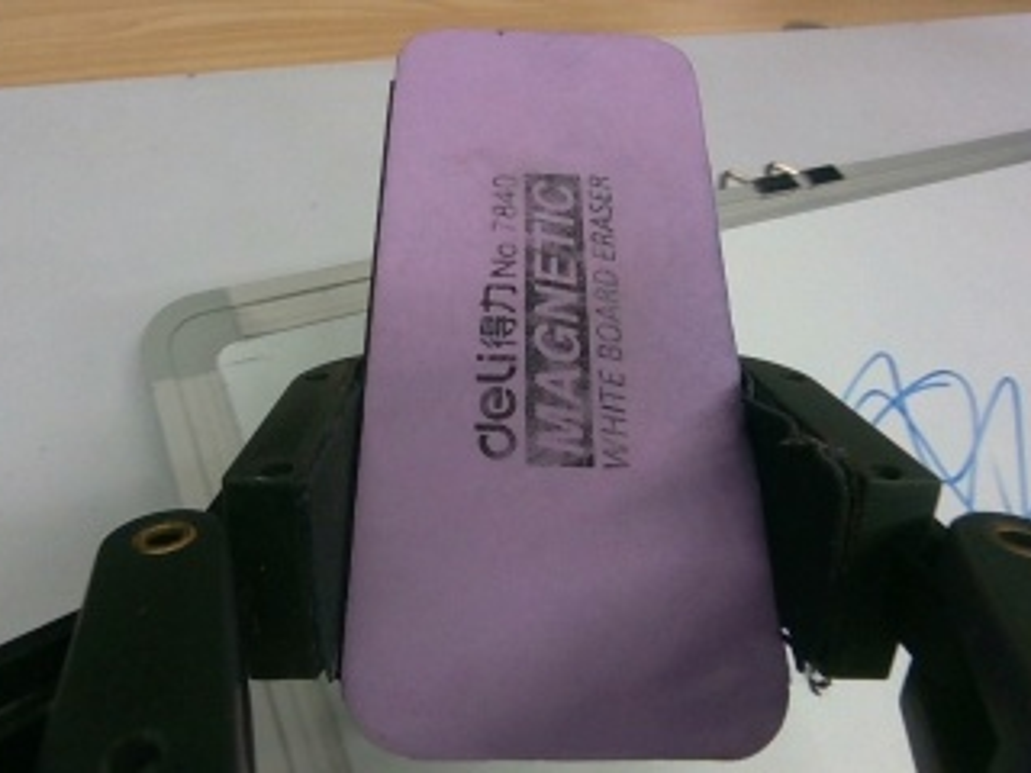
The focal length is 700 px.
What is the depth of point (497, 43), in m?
0.103
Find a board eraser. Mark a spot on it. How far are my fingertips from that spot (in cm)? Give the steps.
Where the fingertips would meet: at (543, 427), depth ≈ 11.2 cm
Board eraser: at (562, 626), depth ≈ 7.3 cm
Ahead = object depth - fingertip depth = 7.3 - 11.2 = -3.9 cm
Right of the fingertips ≈ -0.2 cm
Down from the fingertips ≈ 1.9 cm
Distance = √(ahead² + right² + down²) = √((-3.9)² + (-0.2)² + 1.9²) = 4.3 cm
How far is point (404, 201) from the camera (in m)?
0.091
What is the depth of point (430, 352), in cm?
8.2
